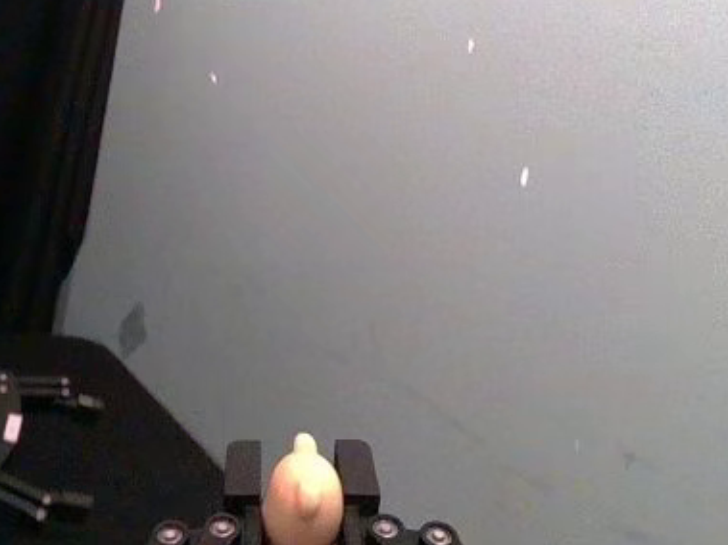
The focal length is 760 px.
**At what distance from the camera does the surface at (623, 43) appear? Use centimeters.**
about 48.8 centimeters

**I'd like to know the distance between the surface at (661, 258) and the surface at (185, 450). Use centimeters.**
about 50.4 centimeters

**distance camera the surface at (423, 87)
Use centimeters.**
about 60.4 centimeters

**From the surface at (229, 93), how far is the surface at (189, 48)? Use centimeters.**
about 11.6 centimeters

